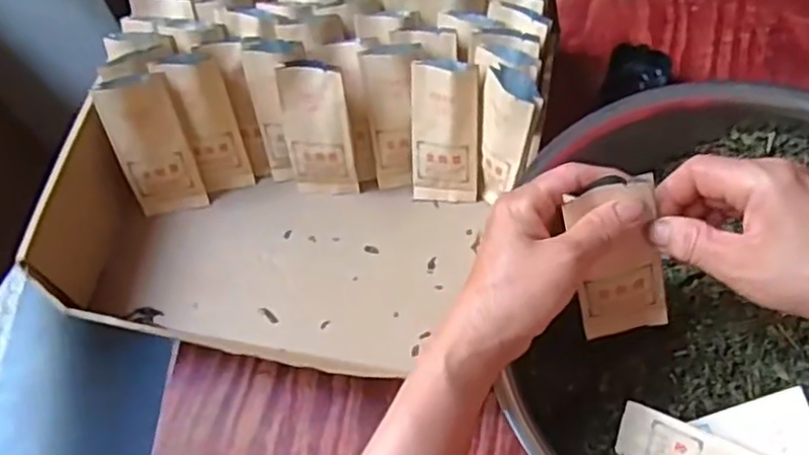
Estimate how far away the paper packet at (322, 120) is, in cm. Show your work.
Edges: (308, 63), (327, 193)
Real size ≈ 10.1 cm
Size in pixels = sqrt((327 - 308)^2 + (193 - 63)^2) = 131 px
Focal length ≈ 690 px
Depth = focal length * real size / size in pixels = 690 * 10.1 / 131 = 53.2 cm
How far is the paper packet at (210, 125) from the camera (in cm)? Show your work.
Edges: (179, 54), (239, 189)
Real size ≈ 11.5 cm
Size in pixels = sqrt((239 - 179)^2 + (189 - 54)^2) = 148 px
Depth = focal length * real size / size in pixels = 690 * 11.5 / 148 = 53.6 cm
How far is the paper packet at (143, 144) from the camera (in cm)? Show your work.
Edges: (122, 77), (176, 211)
Real size ≈ 11.2 cm
Size in pixels = sqrt((176 - 122)^2 + (211 - 77)^2) = 144 px
Depth = focal length * real size / size in pixels = 690 * 11.2 / 144 = 53.7 cm
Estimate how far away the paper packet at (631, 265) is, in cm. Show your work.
Edges: (603, 177), (631, 330)
Real size ≈ 9.1 cm
Size in pixels = sqrt((631 - 603)^2 + (330 - 177)^2) = 156 px
Depth = focal length * real size / size in pixels = 690 * 9.1 / 156 = 40.2 cm
